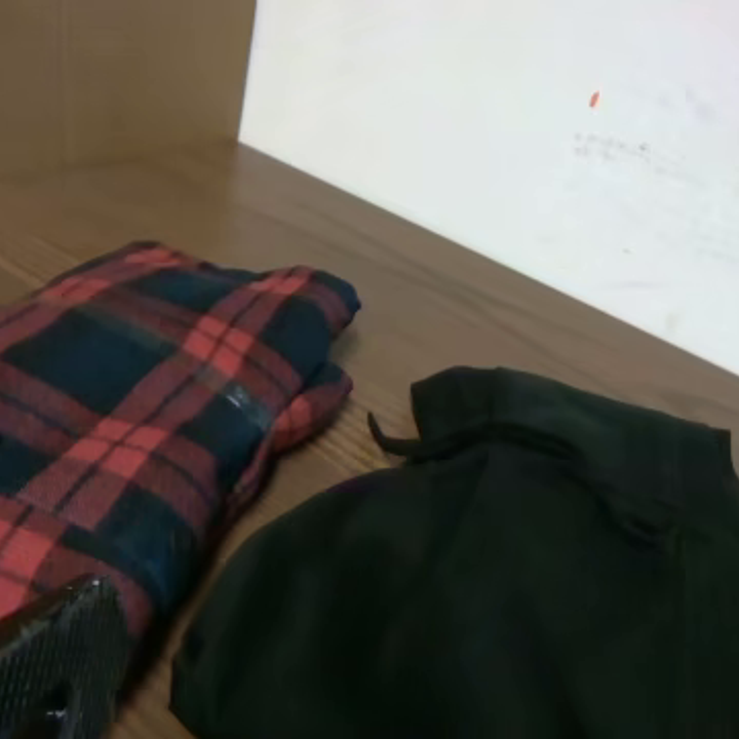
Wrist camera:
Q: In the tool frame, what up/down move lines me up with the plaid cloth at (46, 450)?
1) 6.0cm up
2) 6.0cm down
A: 2
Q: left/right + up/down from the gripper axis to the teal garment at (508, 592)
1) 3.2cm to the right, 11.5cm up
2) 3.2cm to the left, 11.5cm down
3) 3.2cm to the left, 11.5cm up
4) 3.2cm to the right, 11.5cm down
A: 4
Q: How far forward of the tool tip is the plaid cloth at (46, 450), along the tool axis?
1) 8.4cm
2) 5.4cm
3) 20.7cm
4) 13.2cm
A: 4
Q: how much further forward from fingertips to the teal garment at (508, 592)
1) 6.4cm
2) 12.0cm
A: 2
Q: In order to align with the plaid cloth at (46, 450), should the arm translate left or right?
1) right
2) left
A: 2
